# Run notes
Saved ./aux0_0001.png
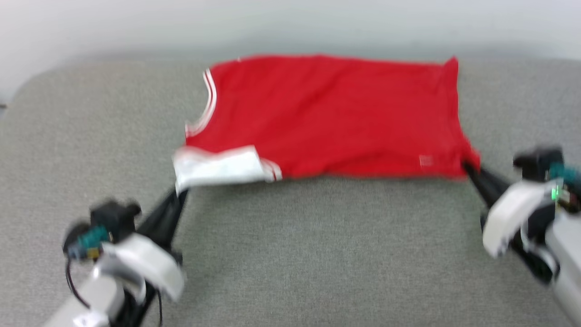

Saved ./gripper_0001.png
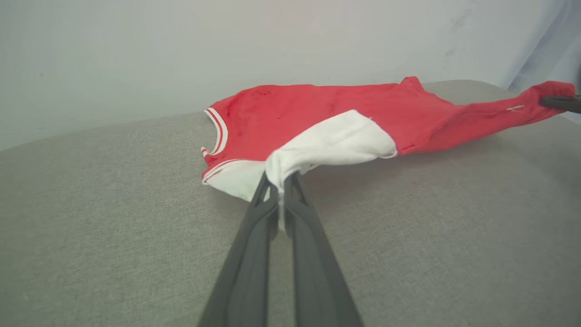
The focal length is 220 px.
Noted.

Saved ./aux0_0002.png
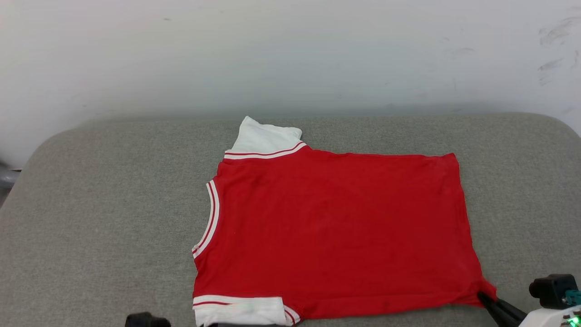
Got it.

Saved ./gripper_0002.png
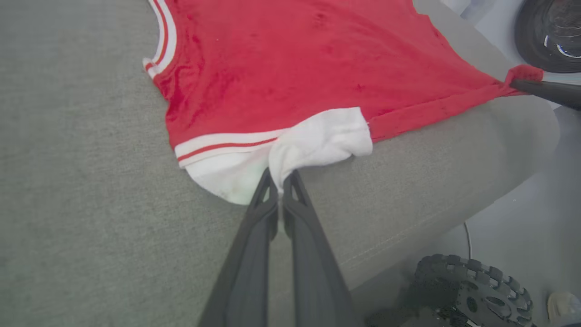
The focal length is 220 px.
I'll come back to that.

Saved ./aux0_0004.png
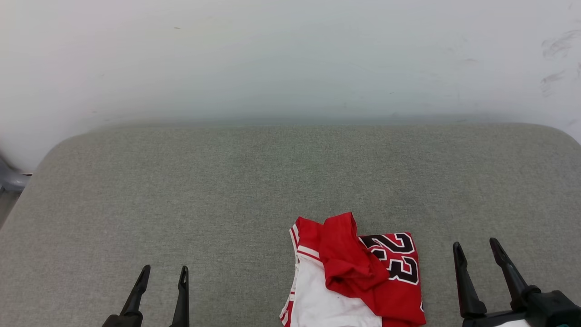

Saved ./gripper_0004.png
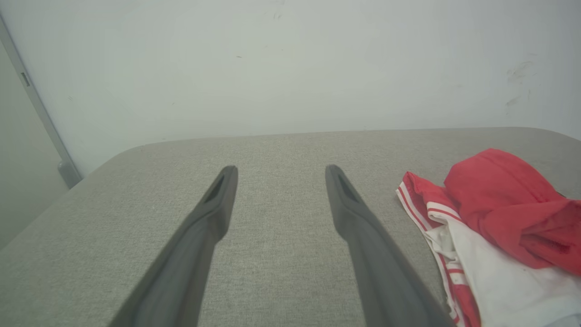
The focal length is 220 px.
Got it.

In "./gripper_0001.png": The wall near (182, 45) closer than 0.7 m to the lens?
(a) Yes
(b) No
a
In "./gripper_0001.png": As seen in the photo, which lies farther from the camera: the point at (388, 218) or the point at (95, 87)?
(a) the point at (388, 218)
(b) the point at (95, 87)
b
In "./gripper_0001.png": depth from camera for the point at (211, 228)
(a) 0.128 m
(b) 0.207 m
b
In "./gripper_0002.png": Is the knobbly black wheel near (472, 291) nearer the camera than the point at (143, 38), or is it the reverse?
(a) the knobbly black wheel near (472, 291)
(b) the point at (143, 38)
b
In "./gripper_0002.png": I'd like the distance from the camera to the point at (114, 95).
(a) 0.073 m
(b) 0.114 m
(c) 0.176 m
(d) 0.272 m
c
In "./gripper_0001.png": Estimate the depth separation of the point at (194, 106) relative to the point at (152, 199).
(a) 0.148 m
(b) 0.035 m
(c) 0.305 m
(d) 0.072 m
c
